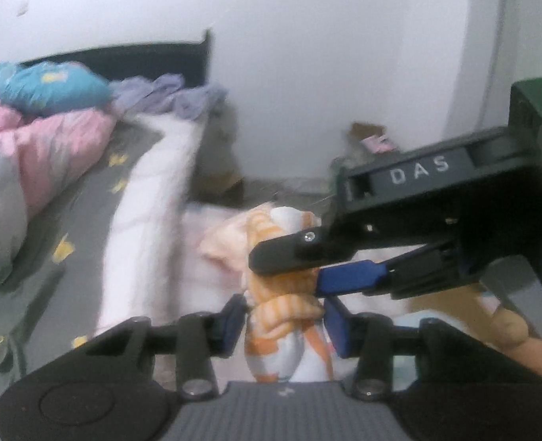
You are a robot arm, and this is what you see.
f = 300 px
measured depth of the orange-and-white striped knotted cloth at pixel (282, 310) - 0.134 metres
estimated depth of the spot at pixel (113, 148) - 0.863 metres
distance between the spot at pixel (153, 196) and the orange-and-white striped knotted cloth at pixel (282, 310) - 0.487 metres
